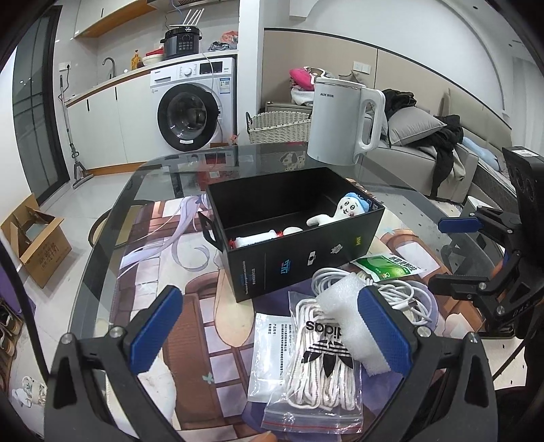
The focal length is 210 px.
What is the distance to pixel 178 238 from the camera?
0.884 ft

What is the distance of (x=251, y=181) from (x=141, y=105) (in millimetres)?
1583

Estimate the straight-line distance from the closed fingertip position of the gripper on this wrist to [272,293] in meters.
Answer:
0.09

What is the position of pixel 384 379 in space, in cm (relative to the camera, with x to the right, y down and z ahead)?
(10.1, 13.7, 12.8)

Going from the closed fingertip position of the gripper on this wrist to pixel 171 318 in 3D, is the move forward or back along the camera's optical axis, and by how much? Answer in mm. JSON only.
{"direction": "back", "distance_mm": 40}

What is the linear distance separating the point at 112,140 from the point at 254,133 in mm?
1363

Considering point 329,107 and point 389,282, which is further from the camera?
point 329,107

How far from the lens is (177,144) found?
49.57 inches

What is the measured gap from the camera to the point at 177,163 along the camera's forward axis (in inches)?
20.06

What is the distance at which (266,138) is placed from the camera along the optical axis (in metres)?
1.08

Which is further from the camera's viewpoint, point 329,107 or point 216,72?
point 216,72

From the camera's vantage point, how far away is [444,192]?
1254mm

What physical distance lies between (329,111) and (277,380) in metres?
0.52

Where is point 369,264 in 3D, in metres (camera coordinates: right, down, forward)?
(0.113, 0.044, 0.218)

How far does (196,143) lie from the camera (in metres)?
1.24

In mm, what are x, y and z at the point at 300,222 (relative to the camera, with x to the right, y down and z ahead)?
(43, -4, 298)

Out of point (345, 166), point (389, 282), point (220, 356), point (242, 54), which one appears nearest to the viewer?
point (220, 356)

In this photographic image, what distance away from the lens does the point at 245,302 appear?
0.20 metres

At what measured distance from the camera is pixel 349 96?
396 mm

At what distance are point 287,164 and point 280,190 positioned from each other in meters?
0.24

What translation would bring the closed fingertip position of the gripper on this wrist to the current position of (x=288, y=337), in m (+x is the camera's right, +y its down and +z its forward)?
(0.016, 0.063, 0.035)

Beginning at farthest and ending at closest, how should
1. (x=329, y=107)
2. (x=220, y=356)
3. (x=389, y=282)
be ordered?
(x=329, y=107) > (x=389, y=282) > (x=220, y=356)

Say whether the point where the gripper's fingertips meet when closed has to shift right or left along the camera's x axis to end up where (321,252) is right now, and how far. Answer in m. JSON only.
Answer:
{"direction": "right", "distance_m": 0.050}

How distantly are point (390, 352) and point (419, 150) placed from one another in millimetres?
1621

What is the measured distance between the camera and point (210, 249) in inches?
10.10

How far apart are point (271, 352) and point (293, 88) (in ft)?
5.49

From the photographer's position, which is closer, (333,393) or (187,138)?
(333,393)
